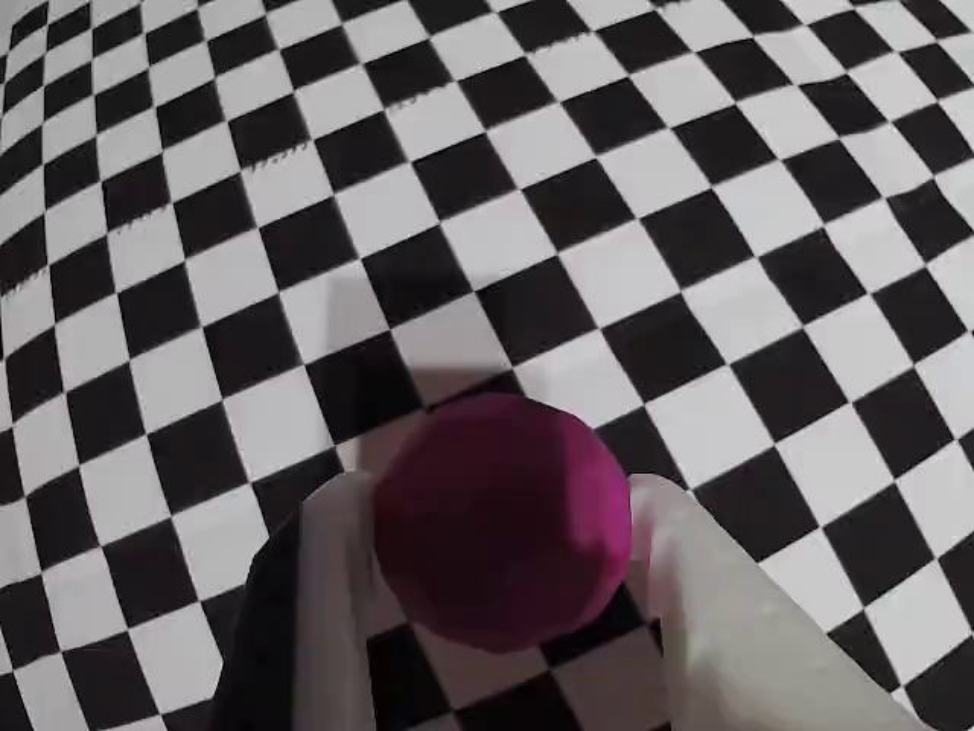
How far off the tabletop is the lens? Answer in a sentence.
The camera is at 16.0 centimetres.
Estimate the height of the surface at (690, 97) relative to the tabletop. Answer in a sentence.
Its height is 0.0 centimetres.
